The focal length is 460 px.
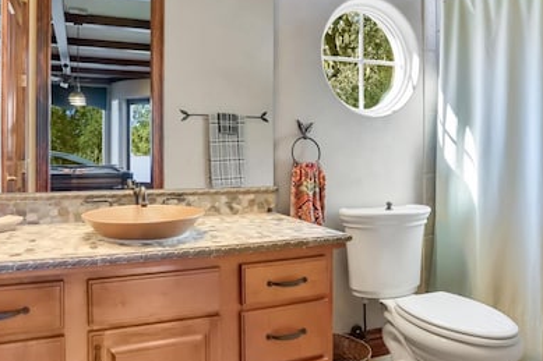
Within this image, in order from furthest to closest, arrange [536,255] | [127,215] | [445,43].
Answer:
1. [445,43]
2. [536,255]
3. [127,215]

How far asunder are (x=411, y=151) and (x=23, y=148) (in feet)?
6.30

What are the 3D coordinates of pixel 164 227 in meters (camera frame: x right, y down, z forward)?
(-0.36, 0.15, 1.52)

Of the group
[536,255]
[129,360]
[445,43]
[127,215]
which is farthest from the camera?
[445,43]

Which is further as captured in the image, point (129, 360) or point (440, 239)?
point (440, 239)

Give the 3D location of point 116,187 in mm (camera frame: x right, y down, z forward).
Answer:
(-669, 27, 1952)

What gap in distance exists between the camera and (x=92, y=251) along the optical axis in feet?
4.69

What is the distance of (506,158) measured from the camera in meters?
2.20

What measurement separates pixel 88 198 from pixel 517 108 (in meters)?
1.95

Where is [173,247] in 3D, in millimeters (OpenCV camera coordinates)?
(-321, 215, 1502)

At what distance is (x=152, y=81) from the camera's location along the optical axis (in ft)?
6.43

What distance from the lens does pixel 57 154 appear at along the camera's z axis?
6.04 ft

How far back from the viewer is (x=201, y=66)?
2.03 meters

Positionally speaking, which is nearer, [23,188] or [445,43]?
[23,188]

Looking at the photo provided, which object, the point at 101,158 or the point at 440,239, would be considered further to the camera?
the point at 440,239

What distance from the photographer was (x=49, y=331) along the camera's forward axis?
1.36 m

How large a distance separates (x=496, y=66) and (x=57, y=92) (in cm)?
201

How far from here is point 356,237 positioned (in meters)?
2.24

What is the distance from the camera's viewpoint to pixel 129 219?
1757 mm

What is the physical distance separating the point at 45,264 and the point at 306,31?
5.18 feet

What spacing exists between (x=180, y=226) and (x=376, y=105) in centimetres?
148

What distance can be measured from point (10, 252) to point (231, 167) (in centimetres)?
99

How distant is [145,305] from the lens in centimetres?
147
